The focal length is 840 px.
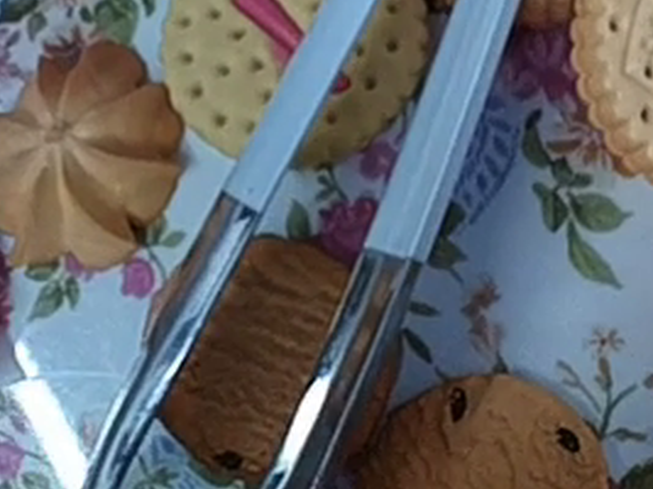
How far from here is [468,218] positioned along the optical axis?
140mm

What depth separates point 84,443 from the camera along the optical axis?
0.479 feet

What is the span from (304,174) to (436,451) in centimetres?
5.2

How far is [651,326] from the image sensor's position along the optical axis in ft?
0.44

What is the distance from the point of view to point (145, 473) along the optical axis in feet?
0.47

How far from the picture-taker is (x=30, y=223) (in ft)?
0.47

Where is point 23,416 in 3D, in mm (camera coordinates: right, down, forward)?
(-57, 34, 149)

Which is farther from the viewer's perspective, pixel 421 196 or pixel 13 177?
pixel 13 177

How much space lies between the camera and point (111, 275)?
14.9 cm

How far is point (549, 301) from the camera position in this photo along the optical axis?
5.36 inches

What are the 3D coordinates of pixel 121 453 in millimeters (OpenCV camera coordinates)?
(-35, 37, 139)

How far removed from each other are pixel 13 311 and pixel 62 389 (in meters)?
0.02

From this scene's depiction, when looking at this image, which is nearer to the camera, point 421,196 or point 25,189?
point 421,196

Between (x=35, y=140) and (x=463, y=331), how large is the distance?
8.2cm

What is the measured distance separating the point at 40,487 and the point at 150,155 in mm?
66

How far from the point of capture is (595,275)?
13.5 centimetres

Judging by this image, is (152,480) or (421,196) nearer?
(421,196)
